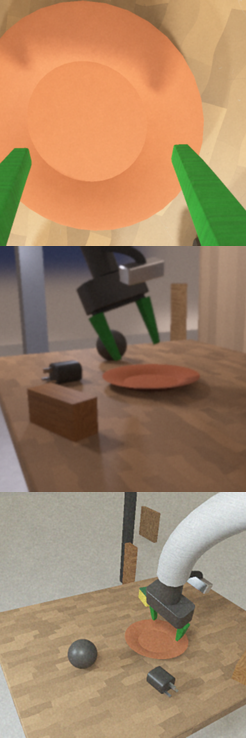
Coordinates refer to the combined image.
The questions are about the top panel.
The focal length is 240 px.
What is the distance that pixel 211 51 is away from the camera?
0.517ft

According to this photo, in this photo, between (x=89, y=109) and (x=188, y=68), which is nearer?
(x=188, y=68)

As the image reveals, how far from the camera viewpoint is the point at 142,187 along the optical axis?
17.5 centimetres

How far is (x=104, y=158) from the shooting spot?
0.593 ft

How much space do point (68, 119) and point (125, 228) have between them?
10.1 centimetres

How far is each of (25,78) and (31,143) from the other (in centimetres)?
5.1

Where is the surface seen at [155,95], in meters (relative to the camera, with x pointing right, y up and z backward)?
(0.021, 0.018, -0.160)

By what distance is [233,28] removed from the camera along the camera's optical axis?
15.3 cm

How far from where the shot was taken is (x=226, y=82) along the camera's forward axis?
16.1 centimetres

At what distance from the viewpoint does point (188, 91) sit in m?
0.151

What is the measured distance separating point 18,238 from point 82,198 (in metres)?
0.087

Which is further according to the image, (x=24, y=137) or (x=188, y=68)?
(x=24, y=137)

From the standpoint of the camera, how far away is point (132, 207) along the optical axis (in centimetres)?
17.8

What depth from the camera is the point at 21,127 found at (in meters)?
0.181

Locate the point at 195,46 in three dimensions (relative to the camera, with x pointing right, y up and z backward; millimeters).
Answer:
(47, 49, -158)
